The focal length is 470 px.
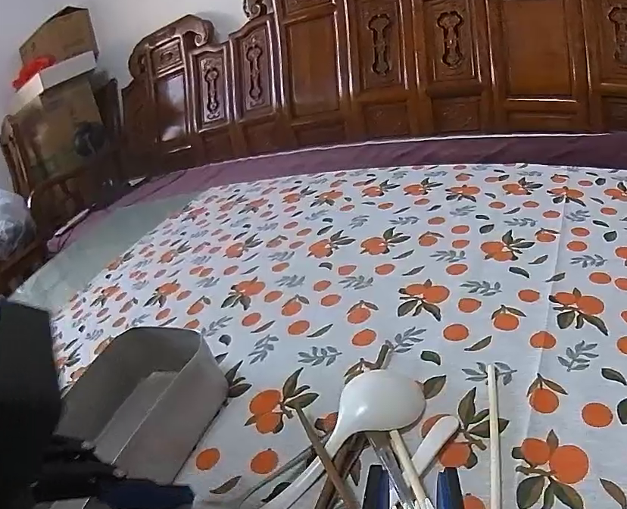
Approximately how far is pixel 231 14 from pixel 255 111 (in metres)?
0.44

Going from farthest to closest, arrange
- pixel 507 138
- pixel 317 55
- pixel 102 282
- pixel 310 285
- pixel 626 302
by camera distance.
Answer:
pixel 317 55
pixel 507 138
pixel 102 282
pixel 310 285
pixel 626 302

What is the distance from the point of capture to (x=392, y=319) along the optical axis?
397mm

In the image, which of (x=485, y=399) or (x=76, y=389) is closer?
(x=485, y=399)

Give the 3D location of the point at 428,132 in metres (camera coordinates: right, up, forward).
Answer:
(0.328, 0.376, 1.352)

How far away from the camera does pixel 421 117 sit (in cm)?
135.0

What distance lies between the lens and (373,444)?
0.28m

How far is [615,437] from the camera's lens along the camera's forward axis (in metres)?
0.22

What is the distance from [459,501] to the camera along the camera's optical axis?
9.3cm

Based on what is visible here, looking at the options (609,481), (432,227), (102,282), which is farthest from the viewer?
(102,282)

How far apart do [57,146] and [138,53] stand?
0.54 meters

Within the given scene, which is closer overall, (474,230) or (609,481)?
(609,481)

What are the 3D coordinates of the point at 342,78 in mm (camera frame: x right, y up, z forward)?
(70, 581, 1459)

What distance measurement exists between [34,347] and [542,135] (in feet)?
4.09

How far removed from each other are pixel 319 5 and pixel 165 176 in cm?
93.3

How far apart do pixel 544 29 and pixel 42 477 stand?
138.7cm

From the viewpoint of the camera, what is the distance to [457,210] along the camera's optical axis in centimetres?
55.9

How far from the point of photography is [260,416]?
0.34 m

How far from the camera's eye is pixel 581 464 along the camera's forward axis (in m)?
0.22

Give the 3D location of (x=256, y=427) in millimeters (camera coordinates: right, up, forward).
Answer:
(-46, -125, 329)

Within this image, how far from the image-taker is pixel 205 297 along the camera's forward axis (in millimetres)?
543

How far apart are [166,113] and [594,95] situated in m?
1.64

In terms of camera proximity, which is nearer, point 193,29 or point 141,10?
point 193,29
